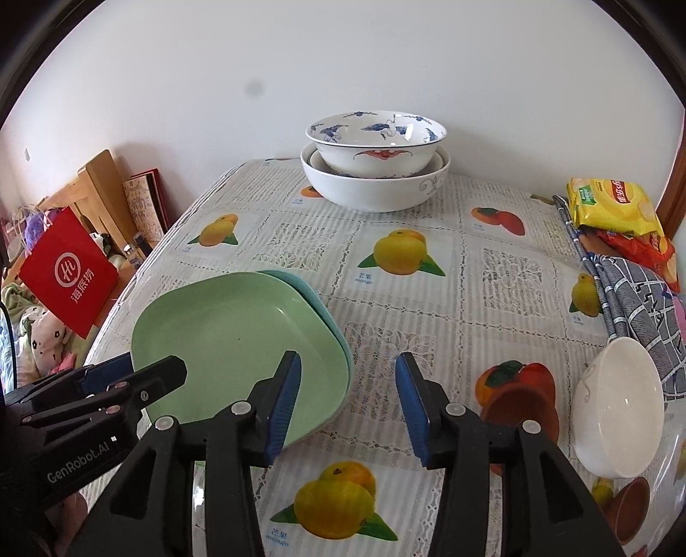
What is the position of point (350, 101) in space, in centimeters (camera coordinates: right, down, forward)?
(0.2, -31.8, 35.7)

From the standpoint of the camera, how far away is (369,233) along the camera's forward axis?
294mm

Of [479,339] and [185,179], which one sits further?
[185,179]

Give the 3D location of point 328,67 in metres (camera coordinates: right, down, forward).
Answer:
(-0.034, -0.369, 0.315)

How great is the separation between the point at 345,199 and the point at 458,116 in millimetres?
259

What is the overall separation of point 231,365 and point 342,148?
23.4cm

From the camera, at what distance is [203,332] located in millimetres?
187

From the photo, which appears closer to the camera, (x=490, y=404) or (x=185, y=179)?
(x=490, y=404)

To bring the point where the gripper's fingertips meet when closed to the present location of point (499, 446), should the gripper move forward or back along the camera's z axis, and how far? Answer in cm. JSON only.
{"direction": "back", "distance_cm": 6.9}

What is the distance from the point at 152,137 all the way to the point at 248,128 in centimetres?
31.9

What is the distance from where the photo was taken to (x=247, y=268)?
27.7 cm

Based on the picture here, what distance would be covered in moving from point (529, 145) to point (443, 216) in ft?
0.792

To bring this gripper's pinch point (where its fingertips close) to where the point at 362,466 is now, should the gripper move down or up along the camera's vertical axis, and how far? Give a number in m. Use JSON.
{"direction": "down", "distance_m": 0.087}

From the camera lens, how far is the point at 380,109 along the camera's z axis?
358 millimetres

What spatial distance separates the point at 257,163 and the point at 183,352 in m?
0.412

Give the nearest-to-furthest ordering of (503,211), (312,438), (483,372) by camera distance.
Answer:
1. (312,438)
2. (483,372)
3. (503,211)

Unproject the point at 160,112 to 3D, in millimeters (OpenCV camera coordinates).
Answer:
(-450, -431, 399)

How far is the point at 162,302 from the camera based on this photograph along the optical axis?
170 millimetres

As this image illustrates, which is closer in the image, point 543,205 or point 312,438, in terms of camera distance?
point 312,438

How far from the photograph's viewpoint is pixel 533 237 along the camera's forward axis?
294 millimetres

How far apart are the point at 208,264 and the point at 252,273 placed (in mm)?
122

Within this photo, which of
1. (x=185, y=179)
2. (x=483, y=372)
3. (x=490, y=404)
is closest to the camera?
(x=490, y=404)

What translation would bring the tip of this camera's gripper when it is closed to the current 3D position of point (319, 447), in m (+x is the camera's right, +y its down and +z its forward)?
(-0.022, 0.076, 0.038)

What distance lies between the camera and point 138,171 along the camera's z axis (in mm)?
531

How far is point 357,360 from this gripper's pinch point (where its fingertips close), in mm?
82

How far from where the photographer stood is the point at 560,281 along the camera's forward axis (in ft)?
0.789

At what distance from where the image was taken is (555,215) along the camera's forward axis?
328 mm
